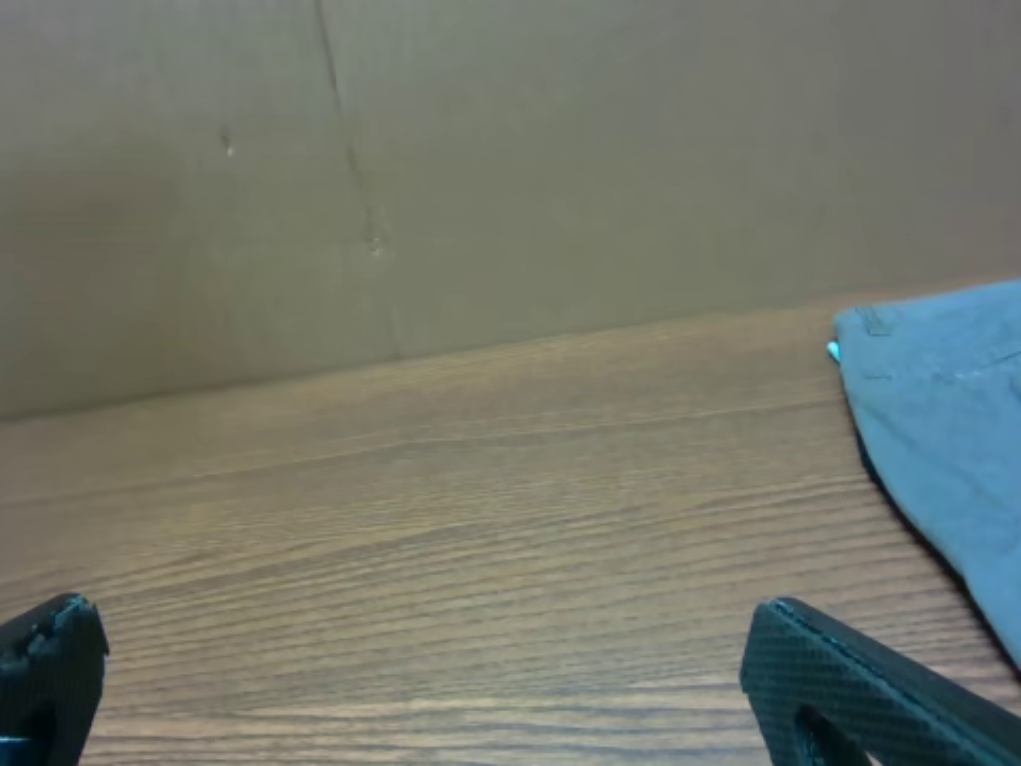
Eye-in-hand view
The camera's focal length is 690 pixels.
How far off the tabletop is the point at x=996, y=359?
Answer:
25mm
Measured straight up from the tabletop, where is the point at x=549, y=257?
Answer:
72mm
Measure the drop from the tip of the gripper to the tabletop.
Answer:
183mm
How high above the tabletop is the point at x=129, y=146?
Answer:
233mm
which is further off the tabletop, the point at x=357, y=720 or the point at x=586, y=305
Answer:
the point at x=586, y=305
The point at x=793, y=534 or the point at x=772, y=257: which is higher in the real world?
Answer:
the point at x=772, y=257
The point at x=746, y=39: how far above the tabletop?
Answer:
211mm
